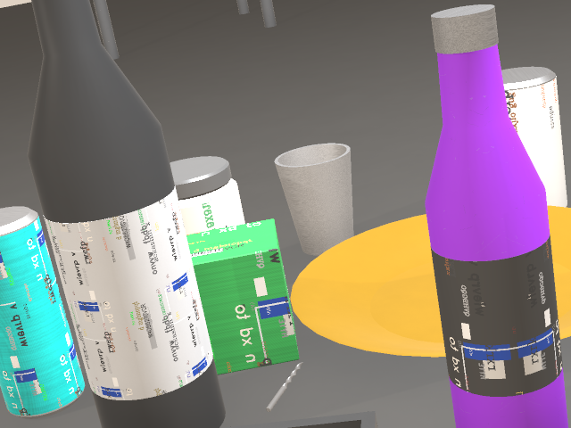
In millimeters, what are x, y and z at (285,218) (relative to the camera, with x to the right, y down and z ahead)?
(0, 4, 942)

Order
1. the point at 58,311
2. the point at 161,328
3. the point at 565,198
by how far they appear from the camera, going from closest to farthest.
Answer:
the point at 161,328, the point at 58,311, the point at 565,198

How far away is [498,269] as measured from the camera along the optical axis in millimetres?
465

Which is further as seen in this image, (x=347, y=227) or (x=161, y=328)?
(x=347, y=227)

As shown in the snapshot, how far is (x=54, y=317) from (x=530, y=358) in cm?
31.1

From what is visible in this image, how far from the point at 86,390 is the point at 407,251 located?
0.28 metres

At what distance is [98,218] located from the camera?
20.51 inches

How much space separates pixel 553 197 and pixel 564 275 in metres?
0.13

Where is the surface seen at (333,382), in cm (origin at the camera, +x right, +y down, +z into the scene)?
(3.0, 10.8, 61.5)

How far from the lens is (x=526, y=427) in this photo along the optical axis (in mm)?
493

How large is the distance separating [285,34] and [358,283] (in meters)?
1.48

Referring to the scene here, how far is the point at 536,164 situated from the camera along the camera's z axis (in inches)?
31.20

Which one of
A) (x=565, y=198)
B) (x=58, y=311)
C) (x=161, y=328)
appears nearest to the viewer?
(x=161, y=328)

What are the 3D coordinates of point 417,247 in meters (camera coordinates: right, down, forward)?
(0.106, 0.027, 0.779)

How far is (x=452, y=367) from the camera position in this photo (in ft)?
1.65

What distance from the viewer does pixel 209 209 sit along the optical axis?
742mm

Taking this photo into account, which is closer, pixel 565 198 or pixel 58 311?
pixel 58 311

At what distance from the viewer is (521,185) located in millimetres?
459

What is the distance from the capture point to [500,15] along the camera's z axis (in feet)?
6.13

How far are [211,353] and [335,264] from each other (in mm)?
194

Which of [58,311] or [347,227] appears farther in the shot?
[347,227]

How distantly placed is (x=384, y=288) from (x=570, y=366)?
181 mm

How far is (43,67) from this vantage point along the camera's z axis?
1.717ft
